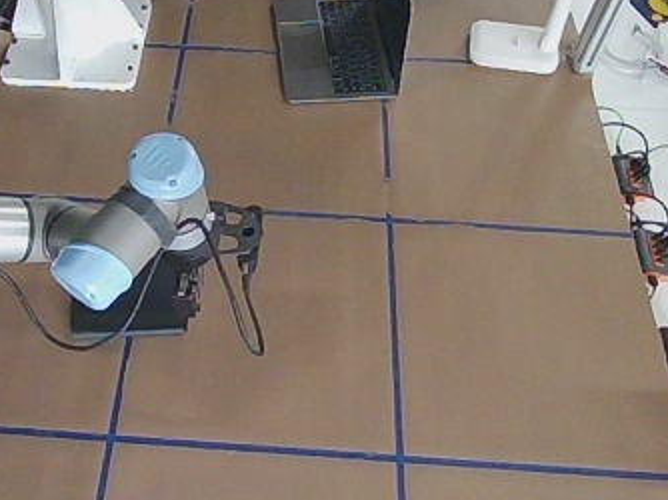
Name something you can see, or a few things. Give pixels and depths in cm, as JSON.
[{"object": "orange black adapter box", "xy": [635, 175], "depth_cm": 137.9}, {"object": "white desk lamp", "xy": [495, 45], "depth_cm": 145.2}]
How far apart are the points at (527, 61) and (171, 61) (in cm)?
69.4
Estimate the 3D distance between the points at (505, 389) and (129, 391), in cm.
54.1
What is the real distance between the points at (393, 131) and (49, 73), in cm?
66.2
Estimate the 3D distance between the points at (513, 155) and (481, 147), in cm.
5.7
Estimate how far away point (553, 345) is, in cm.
110.6
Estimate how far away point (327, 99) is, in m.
1.394
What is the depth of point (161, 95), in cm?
140.6
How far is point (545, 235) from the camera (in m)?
1.221
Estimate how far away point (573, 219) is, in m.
1.238
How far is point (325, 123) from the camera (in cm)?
136.1
